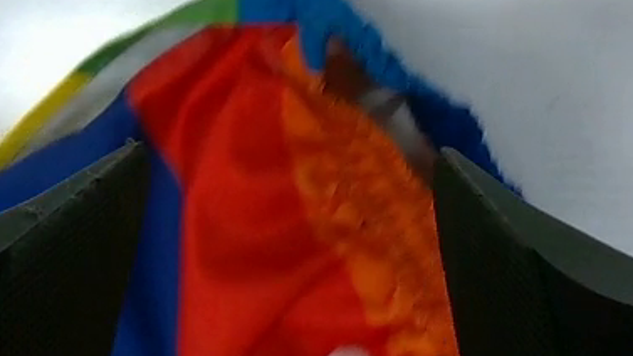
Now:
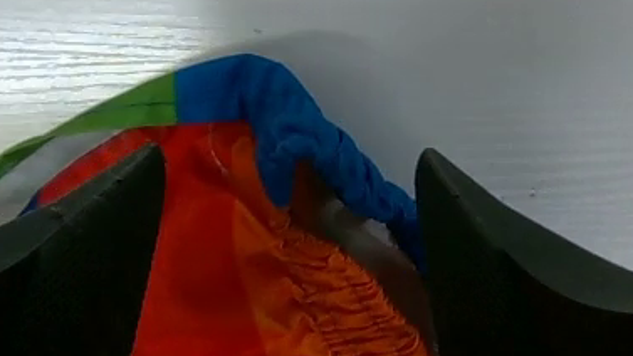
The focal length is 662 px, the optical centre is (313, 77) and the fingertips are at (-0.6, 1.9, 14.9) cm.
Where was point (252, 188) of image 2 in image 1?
[298, 77]
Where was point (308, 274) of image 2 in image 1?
[343, 149]
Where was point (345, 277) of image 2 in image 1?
[374, 148]
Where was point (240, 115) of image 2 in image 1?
[290, 17]
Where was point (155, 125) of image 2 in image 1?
[221, 26]
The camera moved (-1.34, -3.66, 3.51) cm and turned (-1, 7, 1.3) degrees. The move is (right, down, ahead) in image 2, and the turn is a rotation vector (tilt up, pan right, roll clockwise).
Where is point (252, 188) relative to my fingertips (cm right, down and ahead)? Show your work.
Match in image 1: (298, 77)
Lens distortion: small
Corrected for the turn = (298, 77) rotated by (1, -7, -1.3) degrees = (216, 67)
Disparity in y = 67 - 188 = -121 px
Pixels from centre = 67 - 77 = -10 px
Depth = (focal length * move down - pixels from centre * move ahead) / disparity = (662 * (-3.66) - (-10) * 3.51) / (-121) = (-2422.92 - (-35.1)) / (-121) = -2387.82 / (-121) = 19.7 cm
Right of the camera = (x - centre x) * depth / focal length = (252 - 313) * 19.7 / 662 = -1.8 cm
Down from the camera = (y - centre y) * depth / focal length = (188 - 77) * 19.7 / 662 = 3.3 cm
From the fingertips = (right, down, depth) - fingertips = (-1.8, 3.3, 19.7) - (-0.6, 1.9, 14.9) = (-1.2, 1.4, 4.8) cm
Is that point where the fingertips would close? no
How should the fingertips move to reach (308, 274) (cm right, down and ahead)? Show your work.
Match in image 1: (343, 149)
Lens distortion: small
Corrected for the turn = (343, 149) rotated by (1, -7, -1.3) degrees = (264, 138)
Disparity in y = 138 - 274 = -136 px
Pixels from centre = 138 - 77 = 61 px
Depth = (focal length * move down - pixels from centre * move ahead) / disparity = (662 * (-3.66) - 61 * 3.51) / (-136) = (-2422.92 - 214.11) / (-136) = -2637.03 / (-136) = 19.4 cm
Right of the camera = (x - centre x) * depth / focal length = (308 - 313) * 19.4 / 662 = -0.1 cm
Down from the camera = (y - centre y) * depth / focal length = (274 - 77) * 19.4 / 662 = 5.8 cm
From the fingertips = (right, down, depth) - fingertips = (-0.1, 5.8, 19.4) - (-0.6, 1.9, 14.9) = (0.5, 3.9, 4.5) cm
Is that point where the fingertips would close? no
